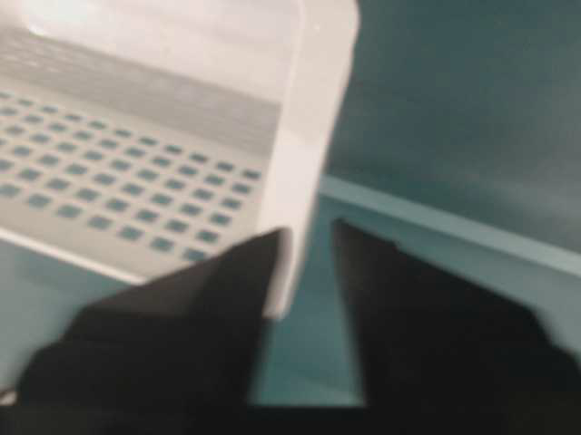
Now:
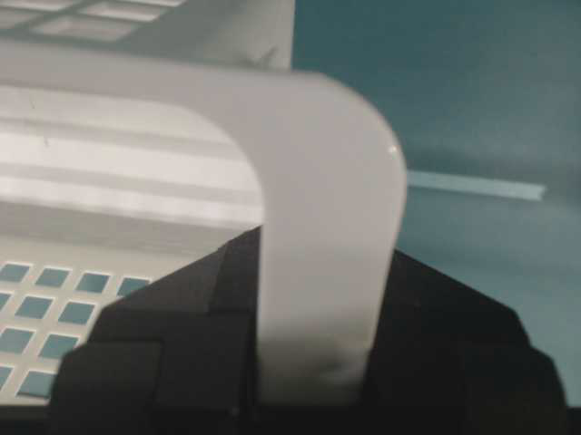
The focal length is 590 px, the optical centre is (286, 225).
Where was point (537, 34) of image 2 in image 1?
out of view
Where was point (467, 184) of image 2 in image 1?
[531, 255]
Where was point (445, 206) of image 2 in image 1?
[494, 278]
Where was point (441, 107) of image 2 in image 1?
[513, 142]
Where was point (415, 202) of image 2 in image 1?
[452, 265]
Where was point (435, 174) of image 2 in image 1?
[487, 233]
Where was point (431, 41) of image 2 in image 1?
[515, 43]
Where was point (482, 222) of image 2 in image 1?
[543, 310]
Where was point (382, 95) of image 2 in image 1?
[430, 111]
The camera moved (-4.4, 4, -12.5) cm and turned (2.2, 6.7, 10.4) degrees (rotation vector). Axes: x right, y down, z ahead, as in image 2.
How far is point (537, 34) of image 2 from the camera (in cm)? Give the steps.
Same point in image 1: out of view, so can't triangulate
Depth by eye: about 38.9 cm
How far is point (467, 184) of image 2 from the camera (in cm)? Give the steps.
Same point in image 1: (531, 255)
Lens distortion: small
Corrected for the turn = (531, 255) rotated by (-2.2, -6.7, -10.4) degrees = (457, 239)
Parallax in y = 239 - 184 = 55 px
Pixels from centre = 239 - 225 = 14 px
Depth = (focal length * move down - pixels from centre * move ahead) / parallax = (590 * 4 - 14 * (-12.5)) / 55 = (2360 - (-175)) / 55 = 2535 / 55 = 46.1 cm
